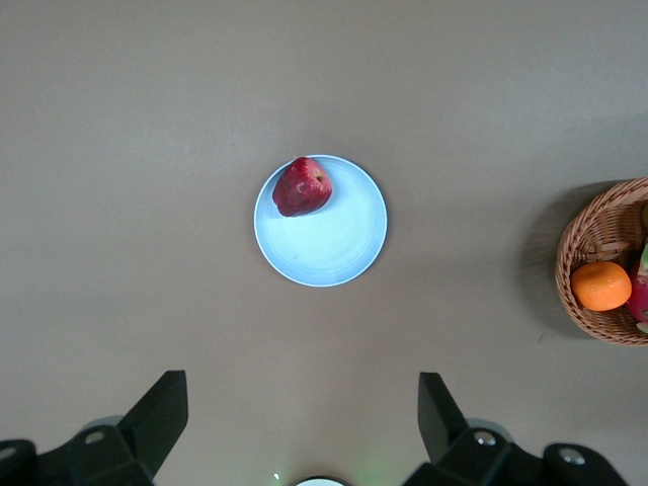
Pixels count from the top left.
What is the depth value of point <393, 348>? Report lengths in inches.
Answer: 25.4
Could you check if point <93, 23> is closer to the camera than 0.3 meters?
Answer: no
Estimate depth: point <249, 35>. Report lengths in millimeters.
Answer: 559
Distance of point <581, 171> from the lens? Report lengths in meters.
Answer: 0.580
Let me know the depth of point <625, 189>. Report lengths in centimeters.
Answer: 52.0
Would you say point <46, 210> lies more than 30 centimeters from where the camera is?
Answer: yes
